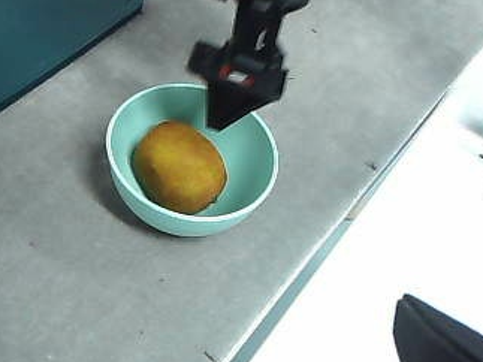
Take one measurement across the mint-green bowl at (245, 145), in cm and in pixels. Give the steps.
Real size: about 12.0 cm
Edges: (110, 120), (262, 201)
Size in pixels = sqrt((262 - 110)^2 + (201 - 120)^2) = 172 px
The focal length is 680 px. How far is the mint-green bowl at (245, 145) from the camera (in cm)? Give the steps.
Depth = focal length * real size / size in pixels = 680 * 12.0 / 172 = 47.4 cm
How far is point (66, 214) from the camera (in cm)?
48.4
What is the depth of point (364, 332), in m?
0.460
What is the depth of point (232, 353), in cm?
43.8
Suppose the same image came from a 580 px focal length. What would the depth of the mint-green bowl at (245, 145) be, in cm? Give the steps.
Depth = focal length * real size / size in pixels = 580 * 12.0 / 172 = 40.5 cm
